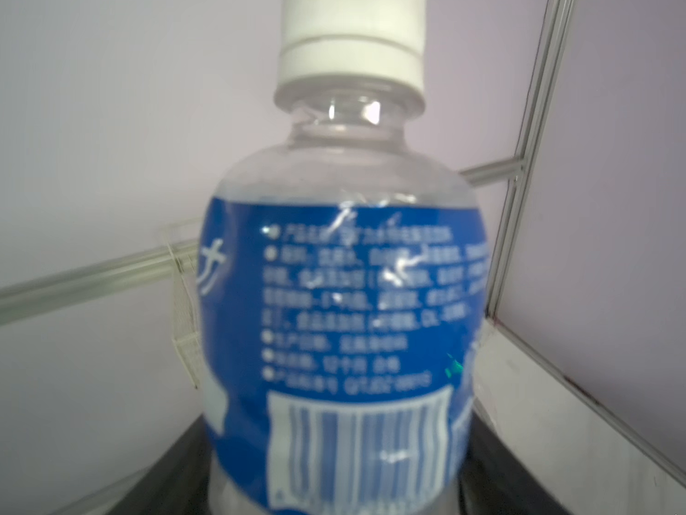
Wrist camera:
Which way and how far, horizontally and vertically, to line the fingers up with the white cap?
3 millimeters to the right, 96 millimeters up.
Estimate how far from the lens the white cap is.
61 millimeters.
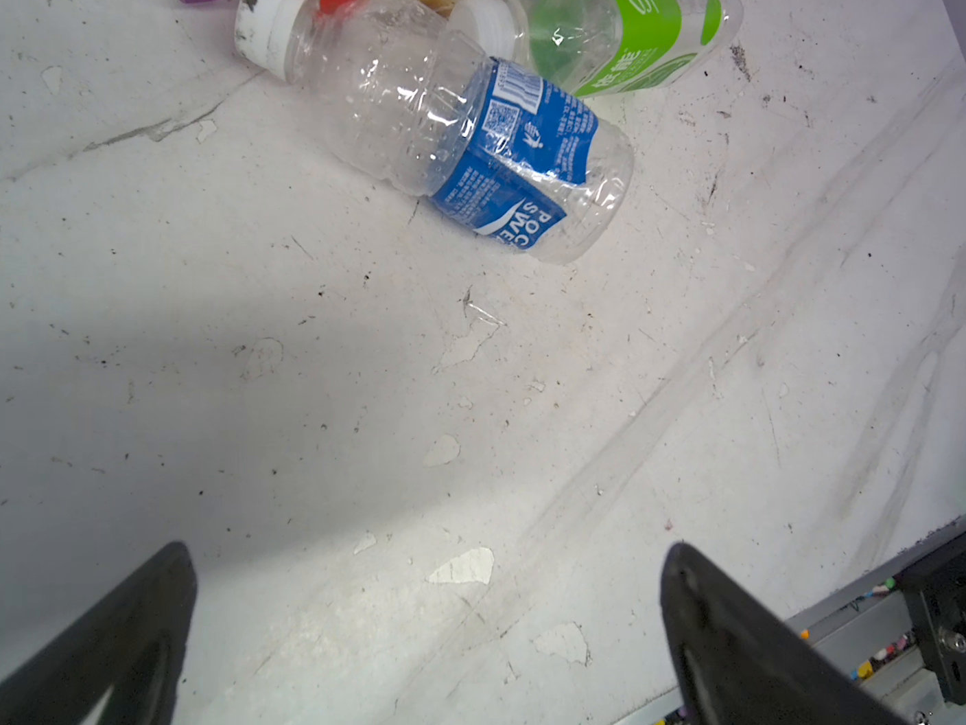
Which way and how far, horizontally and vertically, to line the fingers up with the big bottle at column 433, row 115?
3 millimeters to the right, 70 millimeters up.
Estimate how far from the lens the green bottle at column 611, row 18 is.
210 millimeters.
